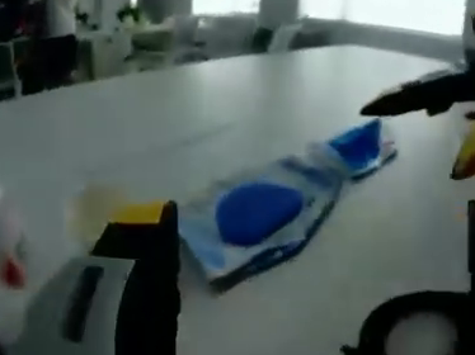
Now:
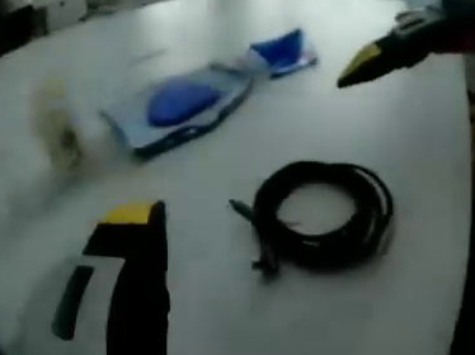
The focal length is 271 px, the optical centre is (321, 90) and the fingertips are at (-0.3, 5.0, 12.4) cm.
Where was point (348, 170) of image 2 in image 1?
[451, 298]
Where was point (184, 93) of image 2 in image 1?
[263, 200]
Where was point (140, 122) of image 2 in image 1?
[213, 237]
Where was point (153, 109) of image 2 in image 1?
[228, 221]
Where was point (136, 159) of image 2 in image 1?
[212, 288]
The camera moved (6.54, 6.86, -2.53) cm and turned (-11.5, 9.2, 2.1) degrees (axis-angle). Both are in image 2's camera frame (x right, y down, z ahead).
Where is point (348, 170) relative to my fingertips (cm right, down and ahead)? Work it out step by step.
Same point in image 1: (451, 298)
Lens distortion: too large to triangulate
Depth by eye ≈ 23.7 cm
Right of the camera ≈ 2.5 cm
Down from the camera ≈ 7.2 cm
Offset = (right, down, depth) − fingertips = (2.5, 7.2, 23.7) − (-0.3, 5.0, 12.4) = (2.8, 2.2, 11.3) cm
Is that point where the fingertips would close? no
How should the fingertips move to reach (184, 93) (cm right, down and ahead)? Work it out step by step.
Same point in image 1: (263, 200)
Lens distortion: too large to triangulate
Depth by eye ≈ 31.9 cm
Right of the camera ≈ -17.7 cm
Down from the camera ≈ 0.3 cm
Offset = (right, down, depth) − fingertips = (-17.7, 0.3, 31.9) − (-0.3, 5.0, 12.4) = (-17.4, -4.7, 19.5) cm
Is that point where the fingertips would close? no
